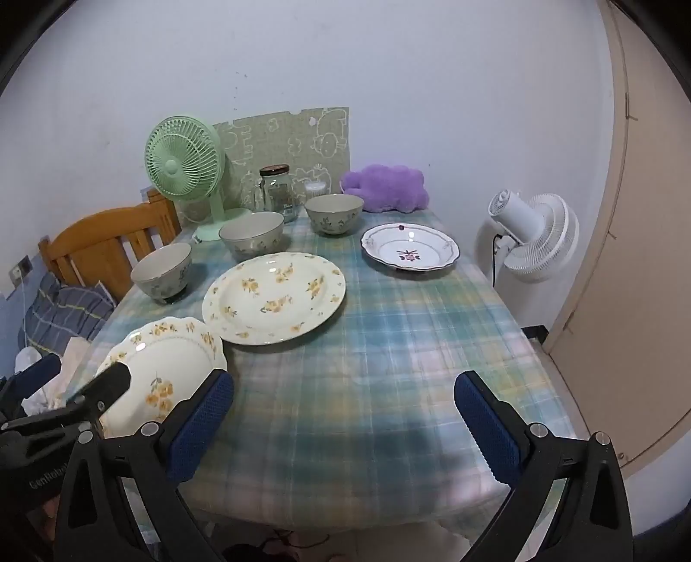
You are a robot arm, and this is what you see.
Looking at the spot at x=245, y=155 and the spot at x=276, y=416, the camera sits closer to the spot at x=276, y=416.
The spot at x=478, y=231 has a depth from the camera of 802 mm.
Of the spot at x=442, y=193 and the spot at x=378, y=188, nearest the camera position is the spot at x=378, y=188.
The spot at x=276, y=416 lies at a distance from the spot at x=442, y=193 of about 743 mm.
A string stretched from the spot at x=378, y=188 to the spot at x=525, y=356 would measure 514 mm.
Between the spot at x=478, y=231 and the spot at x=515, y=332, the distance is 598 mm.
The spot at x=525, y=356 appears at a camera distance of 281 mm.
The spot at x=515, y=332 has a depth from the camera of 314 mm.
